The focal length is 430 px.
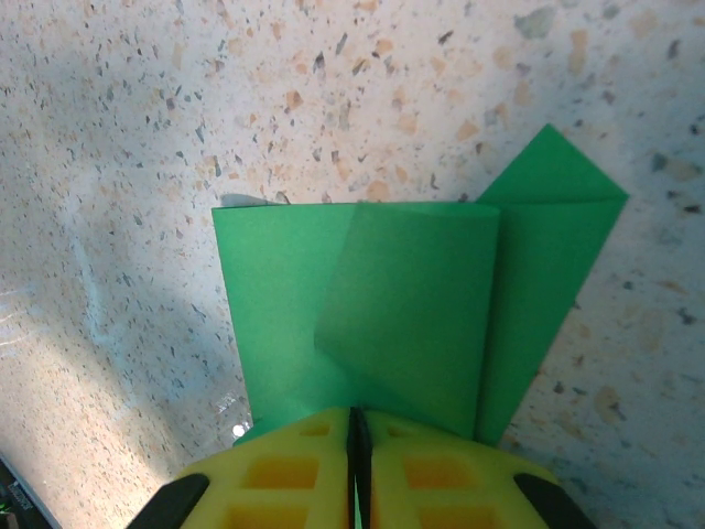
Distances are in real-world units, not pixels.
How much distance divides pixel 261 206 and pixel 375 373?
0.04 m

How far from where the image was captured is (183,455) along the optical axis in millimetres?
156

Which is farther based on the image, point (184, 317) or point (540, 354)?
point (184, 317)

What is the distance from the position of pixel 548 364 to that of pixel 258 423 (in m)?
0.08

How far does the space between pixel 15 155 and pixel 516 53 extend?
7.83 inches

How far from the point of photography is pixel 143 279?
5.34 inches

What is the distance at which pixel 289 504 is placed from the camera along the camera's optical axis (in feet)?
0.19

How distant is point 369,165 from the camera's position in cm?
7.4

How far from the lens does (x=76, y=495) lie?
0.911 feet

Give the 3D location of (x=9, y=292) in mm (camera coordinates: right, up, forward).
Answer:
(-192, -13, 238)

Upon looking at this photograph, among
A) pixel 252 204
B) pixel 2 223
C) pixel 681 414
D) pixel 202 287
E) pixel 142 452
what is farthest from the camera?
pixel 2 223

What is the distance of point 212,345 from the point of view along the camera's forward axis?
0.12 m

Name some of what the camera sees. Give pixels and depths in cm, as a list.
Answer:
- speckled table [142,99]: 10.9 cm

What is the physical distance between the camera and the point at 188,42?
92 mm

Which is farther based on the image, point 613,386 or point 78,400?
point 78,400

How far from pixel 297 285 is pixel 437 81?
0.05 m

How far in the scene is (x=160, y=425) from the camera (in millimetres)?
161

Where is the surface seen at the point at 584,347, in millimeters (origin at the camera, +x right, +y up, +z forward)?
(33, -11, 61)
